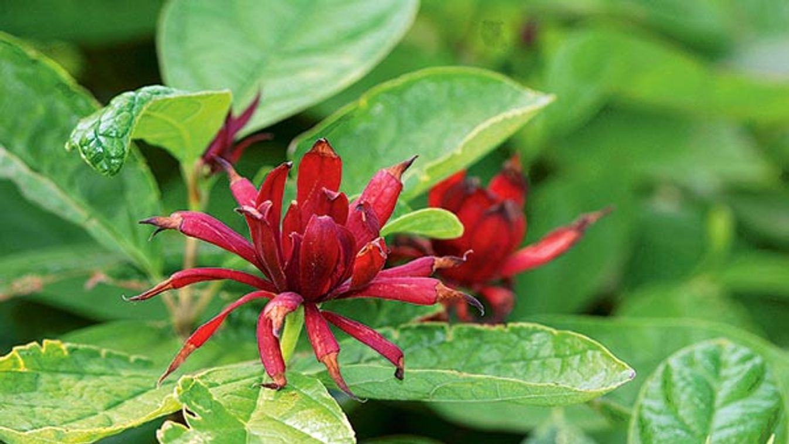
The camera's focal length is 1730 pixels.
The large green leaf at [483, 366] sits 28.5 centimeters from the camera.
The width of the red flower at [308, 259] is 4.9 centimeters.
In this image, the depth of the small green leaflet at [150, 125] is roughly 29.2 centimeters.
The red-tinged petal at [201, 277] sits 26.7 centimeters from the camera.
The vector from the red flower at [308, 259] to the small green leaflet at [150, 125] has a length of 4.6 centimeters.
